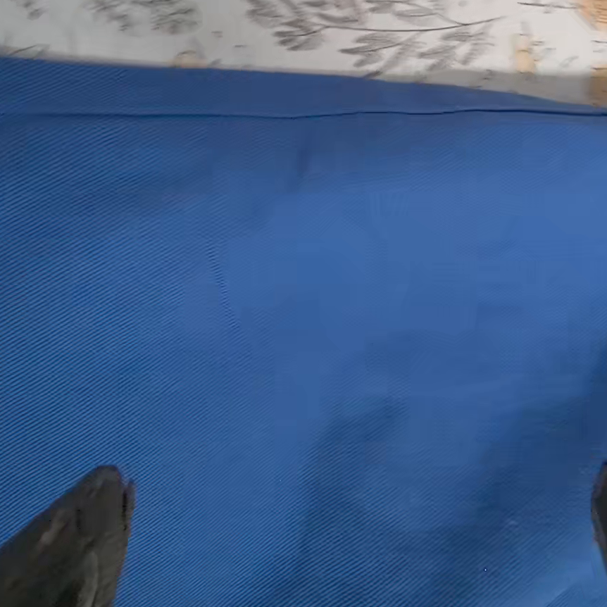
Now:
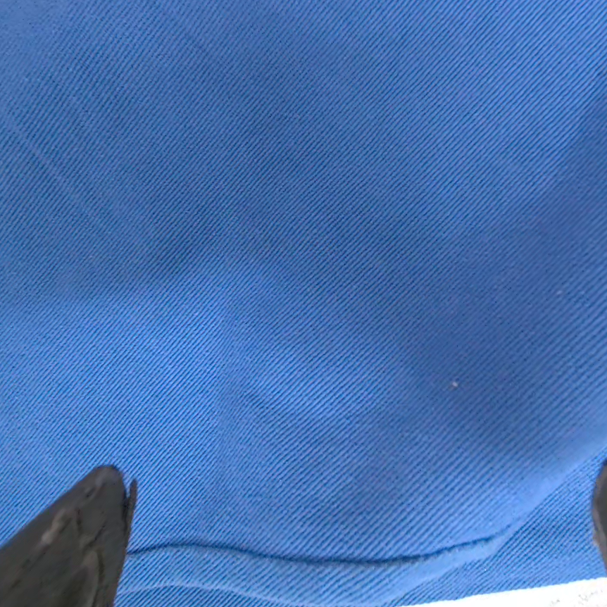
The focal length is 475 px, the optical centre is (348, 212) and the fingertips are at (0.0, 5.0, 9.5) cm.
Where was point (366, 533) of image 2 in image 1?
out of view
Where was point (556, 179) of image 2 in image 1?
[582, 392]
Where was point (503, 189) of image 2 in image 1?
[550, 388]
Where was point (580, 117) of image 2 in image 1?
[598, 353]
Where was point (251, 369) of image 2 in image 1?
[348, 482]
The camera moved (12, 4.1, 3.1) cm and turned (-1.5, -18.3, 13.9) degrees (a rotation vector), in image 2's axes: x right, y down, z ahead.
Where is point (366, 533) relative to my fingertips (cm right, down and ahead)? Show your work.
In image 1: out of view, so can't triangulate
Estimated depth ≈ 13.5 cm
Right of the camera ≈ 0.5 cm
Down from the camera ≈ 8.5 cm
From the fingertips = (right, down, depth) - fingertips = (0.5, 8.5, 13.5) - (0.0, 5.0, 9.5) = (0.5, 3.5, 4.0) cm
Is that point where the fingertips would close? no
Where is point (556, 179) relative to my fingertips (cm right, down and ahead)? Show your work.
In image 1: (582, 392)
Lens distortion: small
With the camera's turn undone = (582, 392) rotated by (1.5, 18.3, -13.9) degrees = (861, 326)
Parallax in x = 861 - 556 = 305 px
Pixels from centre = 861 - 348 = 513 px
Depth = (focal length × move right - pixels from centre × move ahead) / parallax = (475 × 12 - 513 × 3.1) / 305 = (5700 - 1590.3) / 305 = 4109.7 / 305 = 13.5 cm
Right of the camera = (x - centre x) × depth / focal length = (556 - 348) × 13.5 / 475 = 5.9 cm
Down from the camera = (y - centre y) × depth / focal length = (179 - 212) × 13.5 / 475 = -0.9 cm
From the fingertips = (right, down, depth) - fingertips = (5.9, -0.9, 13.5) - (0.0, 5.0, 9.5) = (5.9, -5.9, 4.0) cm
Is that point where the fingertips would close? no
